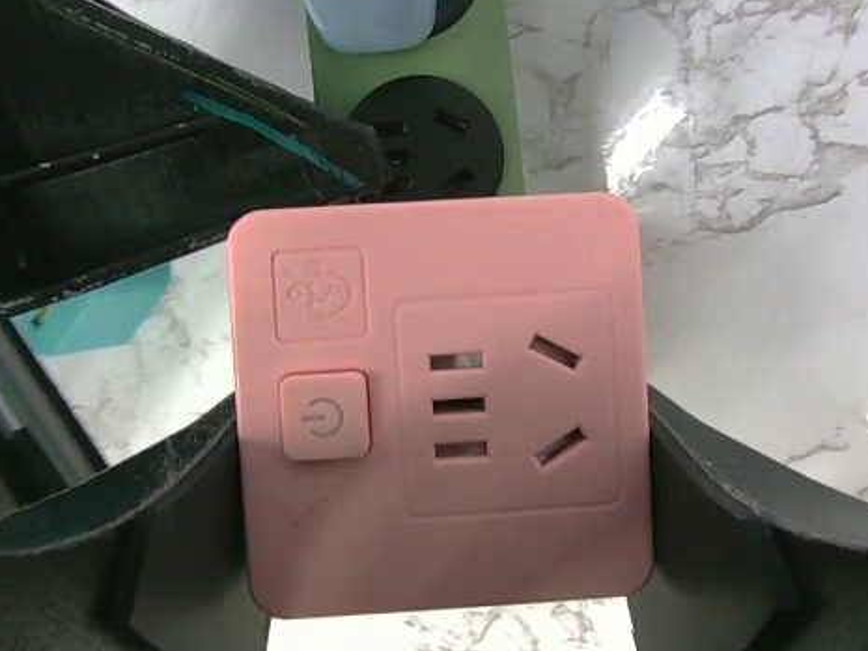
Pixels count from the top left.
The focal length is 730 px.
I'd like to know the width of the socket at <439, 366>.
5.8 cm.
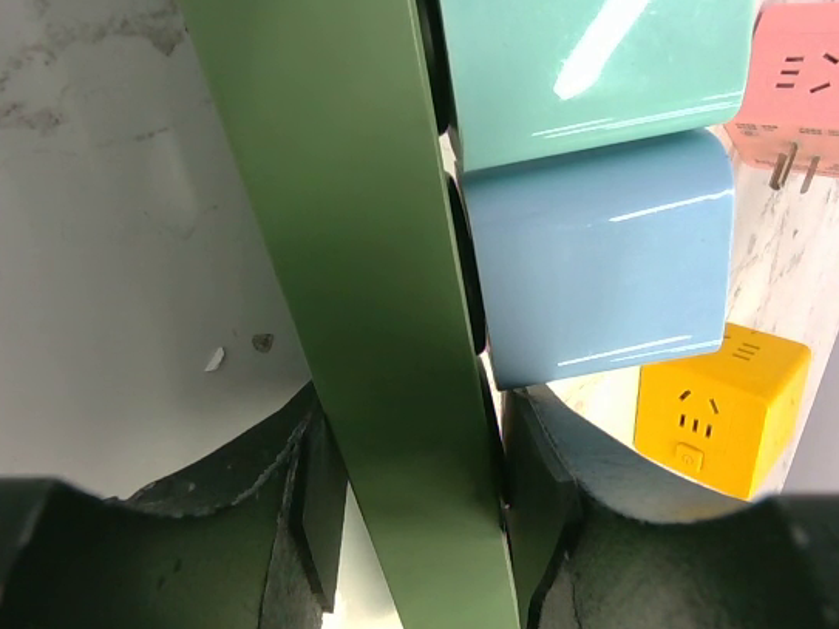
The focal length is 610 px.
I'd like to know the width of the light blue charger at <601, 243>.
4.1 cm.
